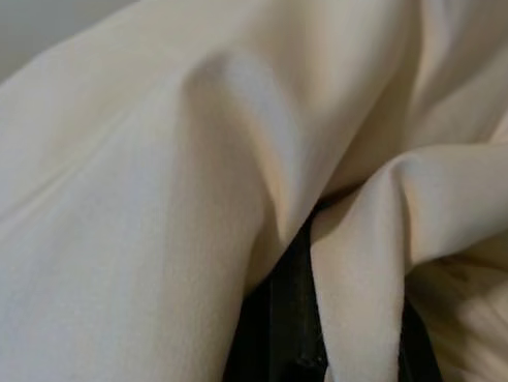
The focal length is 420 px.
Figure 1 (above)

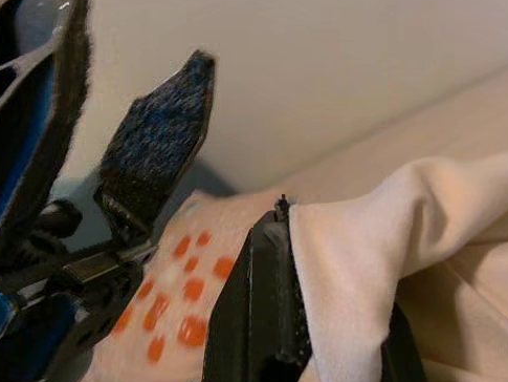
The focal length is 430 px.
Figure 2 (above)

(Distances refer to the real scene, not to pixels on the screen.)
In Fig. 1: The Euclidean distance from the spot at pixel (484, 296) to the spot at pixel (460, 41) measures 2 in.
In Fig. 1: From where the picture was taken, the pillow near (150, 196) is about 3 in away.
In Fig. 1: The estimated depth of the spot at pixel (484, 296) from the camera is 4 in.
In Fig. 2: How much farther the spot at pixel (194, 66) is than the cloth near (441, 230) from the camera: 2 in.
